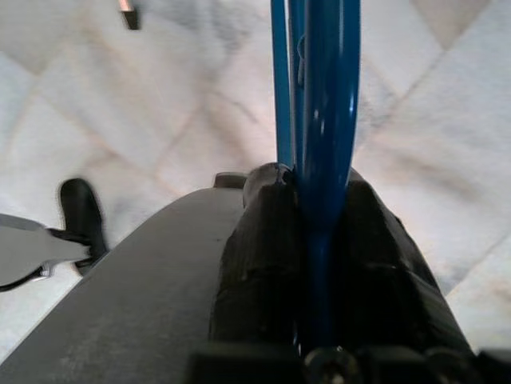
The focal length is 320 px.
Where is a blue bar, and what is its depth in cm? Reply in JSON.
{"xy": [322, 187], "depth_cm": 6.4}
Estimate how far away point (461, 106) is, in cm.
61.1
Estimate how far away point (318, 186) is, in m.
0.064
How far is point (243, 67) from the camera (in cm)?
58.1
